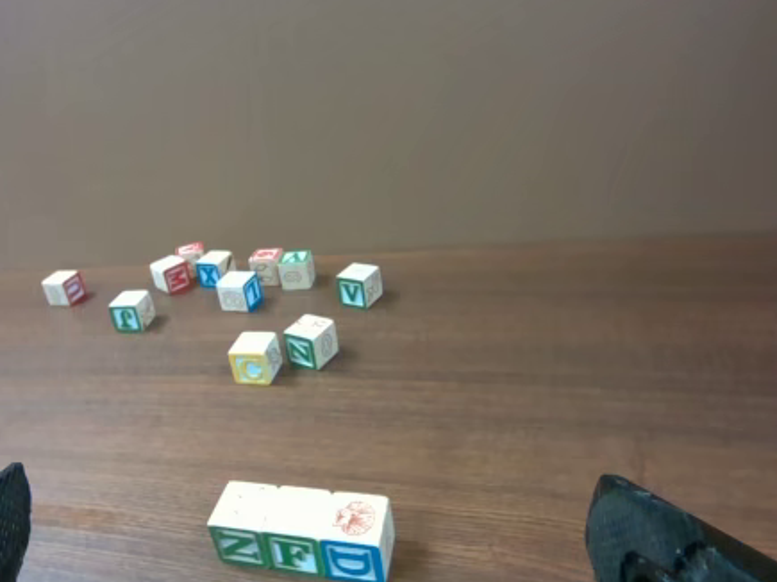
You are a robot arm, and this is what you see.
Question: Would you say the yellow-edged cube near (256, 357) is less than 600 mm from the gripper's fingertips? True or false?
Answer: true

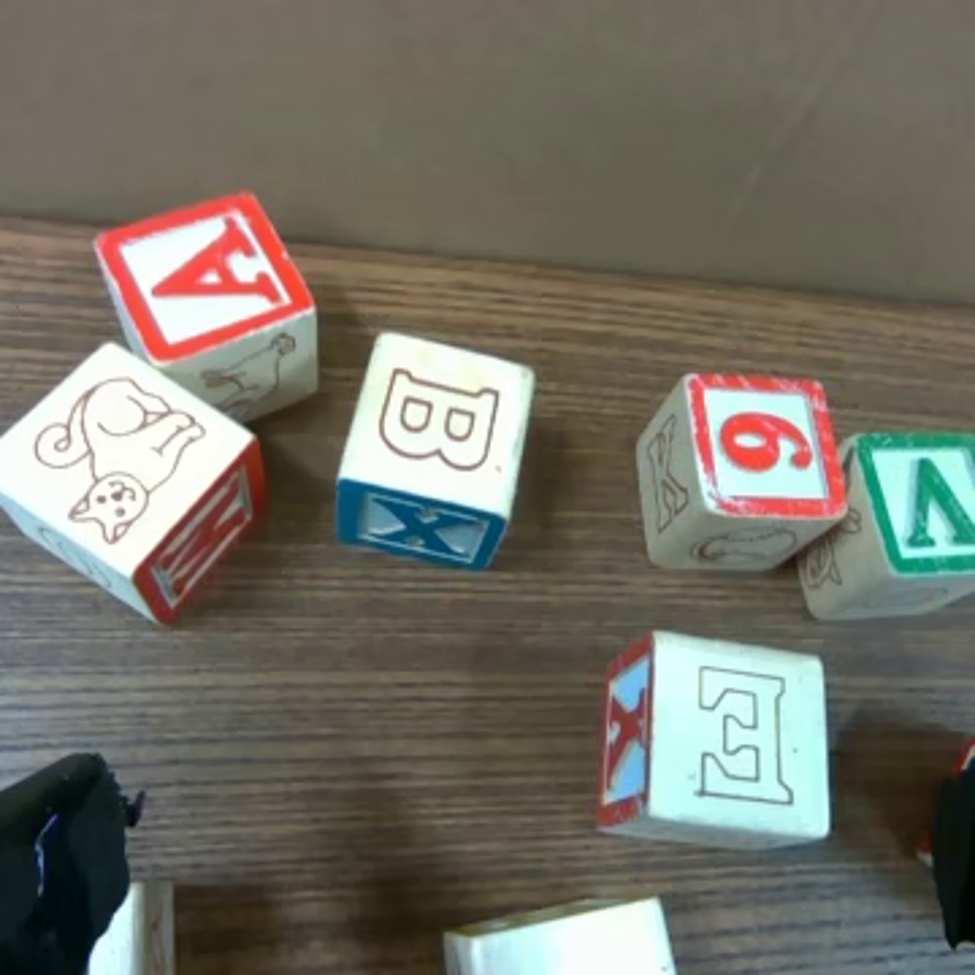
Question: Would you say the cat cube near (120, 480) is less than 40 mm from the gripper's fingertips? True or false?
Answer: false

